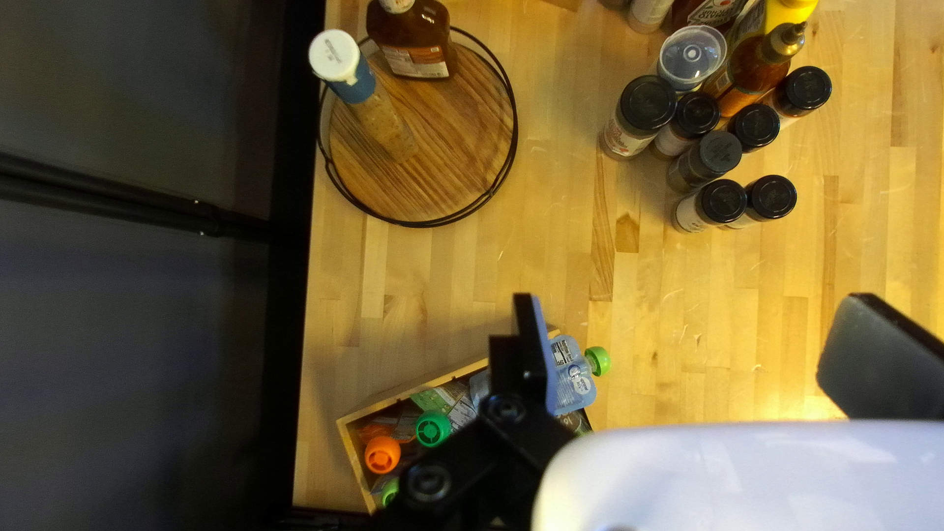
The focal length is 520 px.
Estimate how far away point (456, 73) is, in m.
0.63
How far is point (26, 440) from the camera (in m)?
0.46
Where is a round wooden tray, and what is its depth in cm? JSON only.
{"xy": [424, 191], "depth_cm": 62.7}
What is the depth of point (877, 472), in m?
0.07
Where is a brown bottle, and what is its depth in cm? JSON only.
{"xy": [408, 22], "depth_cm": 49.5}
